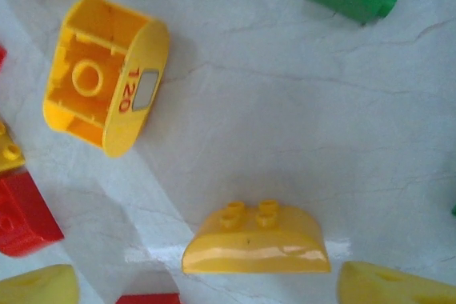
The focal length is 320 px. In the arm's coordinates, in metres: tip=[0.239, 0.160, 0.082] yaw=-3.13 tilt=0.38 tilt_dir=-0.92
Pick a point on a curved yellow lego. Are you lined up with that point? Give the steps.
Curved yellow lego: pixel (258, 242)
Going straight down, the gripper lands at: (229, 228)
Error right in the picture: about 0.012 m
Error up in the picture: about -0.005 m
Picture right, in the arm's axes = (cos(yaw), sin(yaw)) = (cos(-3.13), sin(-3.13)) = (-1.000, -0.012)
Picture up, in the arm's axes = (-sin(yaw), cos(yaw)) = (0.012, -1.000)
Move = error right * picture right + error up * picture up = 0.012 * (-1.000, -0.012) + (-0.005) * (0.012, -1.000) = (-0.012, 0.005) m
New position = tip + move = (0.239, 0.160) + (-0.012, 0.005) = (0.227, 0.165) m
Length of the move = sqrt((-0.012)^2 + 0.005^2) = 0.013 m
Lined up (within 0.02 m)? 0.013 < 0.02, so yes
